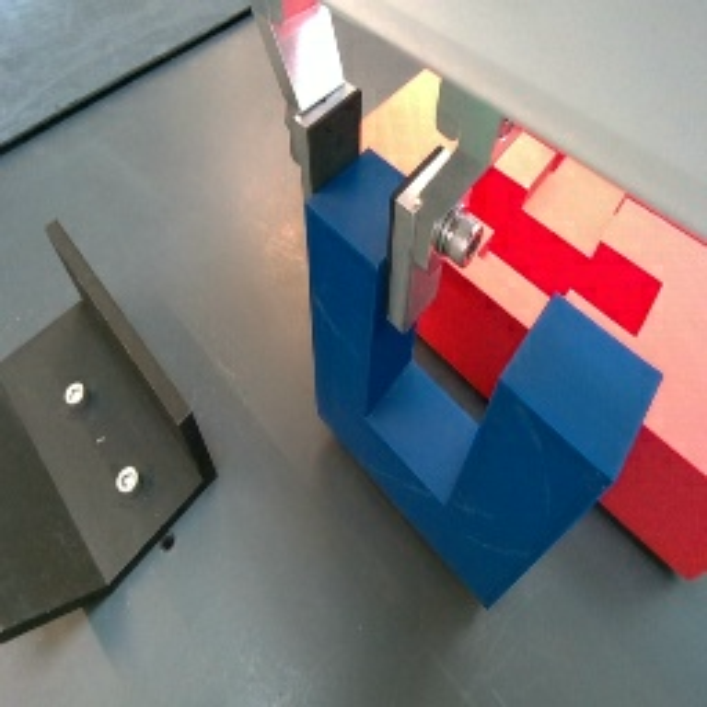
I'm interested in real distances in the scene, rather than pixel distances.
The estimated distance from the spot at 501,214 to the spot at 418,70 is eighteen centimetres.
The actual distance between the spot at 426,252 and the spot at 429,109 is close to seventeen centimetres.
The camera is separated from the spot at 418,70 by thirty-eight centimetres.
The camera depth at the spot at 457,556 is eighteen centimetres.
